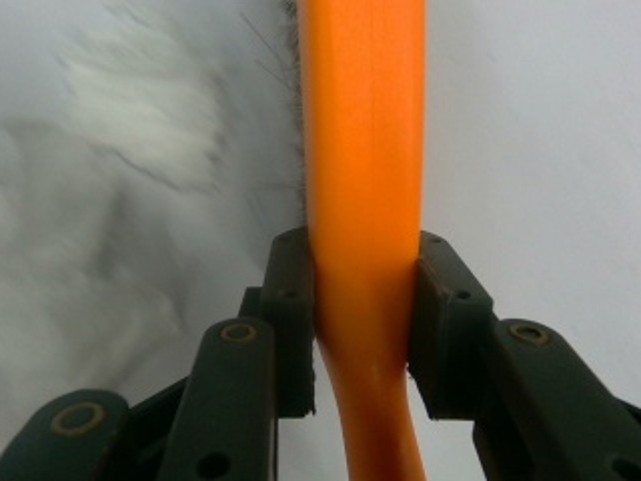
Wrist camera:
Which object lies further away from the lens, pixel 541,165 or pixel 143,377?

Pixel 541,165.

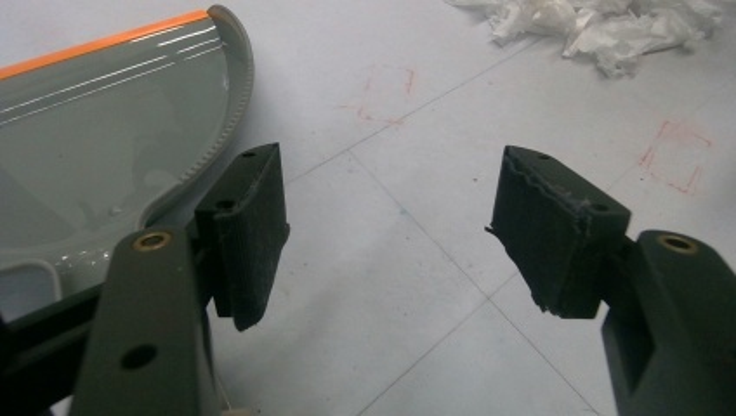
Which object lies further away from the lens, pixel 19,175 or pixel 547,33?

Pixel 547,33.

